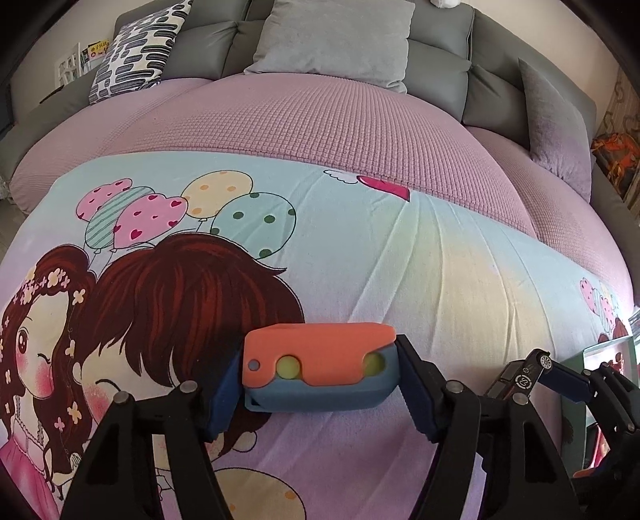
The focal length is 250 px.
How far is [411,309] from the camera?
0.455ft

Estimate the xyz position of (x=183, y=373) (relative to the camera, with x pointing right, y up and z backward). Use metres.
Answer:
(-0.067, -0.048, -0.101)

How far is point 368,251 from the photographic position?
0.158 m

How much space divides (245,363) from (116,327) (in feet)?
0.282

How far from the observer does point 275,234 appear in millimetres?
154

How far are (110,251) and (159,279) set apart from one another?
5.6cm

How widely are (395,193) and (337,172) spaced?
0.055m

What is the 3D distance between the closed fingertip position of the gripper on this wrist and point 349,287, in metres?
0.035

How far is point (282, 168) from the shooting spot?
202 millimetres

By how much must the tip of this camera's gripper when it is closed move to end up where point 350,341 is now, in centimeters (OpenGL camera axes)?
(1.4, 0.6, 2.7)

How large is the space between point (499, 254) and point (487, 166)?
241 millimetres

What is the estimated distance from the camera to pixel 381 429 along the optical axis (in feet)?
0.333

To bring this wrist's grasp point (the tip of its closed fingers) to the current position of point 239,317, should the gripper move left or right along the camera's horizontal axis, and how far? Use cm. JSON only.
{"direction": "left", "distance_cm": 4.1}

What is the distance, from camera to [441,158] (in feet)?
0.900

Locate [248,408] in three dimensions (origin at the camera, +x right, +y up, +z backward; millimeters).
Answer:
(-32, -60, -96)

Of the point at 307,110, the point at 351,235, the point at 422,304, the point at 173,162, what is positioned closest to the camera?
the point at 422,304

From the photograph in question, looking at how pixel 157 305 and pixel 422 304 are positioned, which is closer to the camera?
pixel 157 305

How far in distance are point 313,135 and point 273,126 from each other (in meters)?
0.055

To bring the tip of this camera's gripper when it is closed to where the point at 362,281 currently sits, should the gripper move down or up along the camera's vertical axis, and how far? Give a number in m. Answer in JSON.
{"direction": "up", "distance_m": 0.031}

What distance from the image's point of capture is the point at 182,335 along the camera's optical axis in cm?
11.0

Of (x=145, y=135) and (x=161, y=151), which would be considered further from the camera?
(x=145, y=135)

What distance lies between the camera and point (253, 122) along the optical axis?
0.872 ft

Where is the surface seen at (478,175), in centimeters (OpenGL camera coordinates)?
(23.1, 14.5, -27.9)

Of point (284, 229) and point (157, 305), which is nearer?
point (157, 305)

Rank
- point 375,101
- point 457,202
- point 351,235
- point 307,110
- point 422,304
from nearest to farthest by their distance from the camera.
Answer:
1. point 422,304
2. point 351,235
3. point 457,202
4. point 307,110
5. point 375,101

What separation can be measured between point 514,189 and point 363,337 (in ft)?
1.398

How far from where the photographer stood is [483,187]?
0.871 feet
